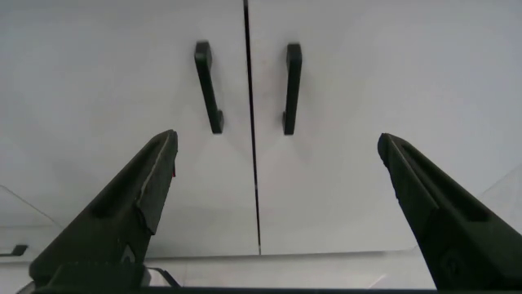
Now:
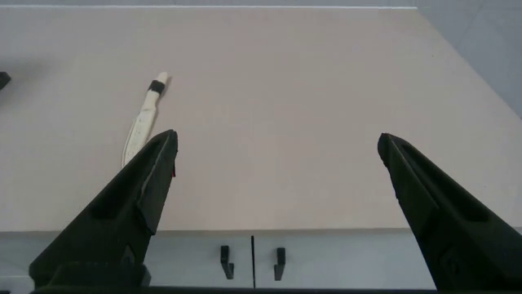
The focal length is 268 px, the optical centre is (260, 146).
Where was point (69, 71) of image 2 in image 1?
out of view
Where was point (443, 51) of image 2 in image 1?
out of view
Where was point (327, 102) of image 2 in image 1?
out of view
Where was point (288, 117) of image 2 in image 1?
out of view
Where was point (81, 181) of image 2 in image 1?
out of view
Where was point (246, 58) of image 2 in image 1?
out of view
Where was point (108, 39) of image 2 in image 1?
out of view
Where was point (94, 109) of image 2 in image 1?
out of view
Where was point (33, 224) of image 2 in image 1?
out of view
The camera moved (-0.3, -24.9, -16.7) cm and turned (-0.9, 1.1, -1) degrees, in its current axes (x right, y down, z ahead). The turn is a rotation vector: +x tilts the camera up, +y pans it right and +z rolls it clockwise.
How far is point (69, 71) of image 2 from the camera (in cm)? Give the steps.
In image 1: out of view, so can't triangulate
Depth by eye ≈ 49.7 cm
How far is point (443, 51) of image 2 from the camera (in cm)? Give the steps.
In image 1: out of view, so can't triangulate
Depth by eye ≈ 53.8 cm
